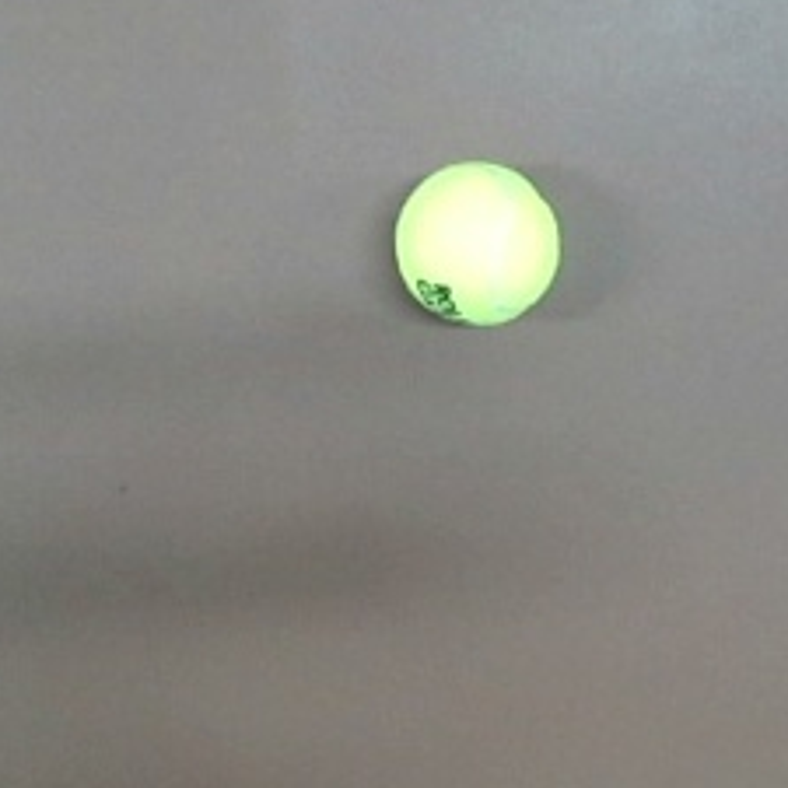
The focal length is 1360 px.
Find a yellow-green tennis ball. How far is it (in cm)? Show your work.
Location: (478, 229)
Endpoints: (397, 243), (558, 243)
Span in pixels = 558 - 397 = 161 px
Actual span ≈ 6.6 cm
Distance from the camera = focal length · actual span / span in pixels = 1360 · 6.6 / 161 = 55.8 cm
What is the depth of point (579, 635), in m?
0.64
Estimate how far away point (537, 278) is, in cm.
56.1
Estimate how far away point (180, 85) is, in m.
0.58
